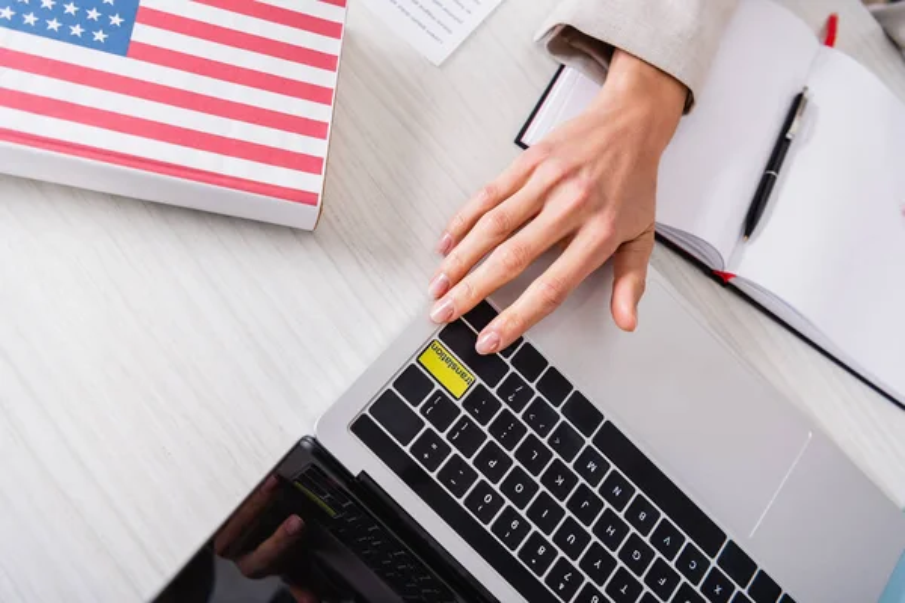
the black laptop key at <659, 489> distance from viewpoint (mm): 509
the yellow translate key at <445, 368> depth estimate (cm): 48.5
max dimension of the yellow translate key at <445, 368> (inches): 1.2
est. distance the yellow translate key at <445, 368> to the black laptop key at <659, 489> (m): 0.136
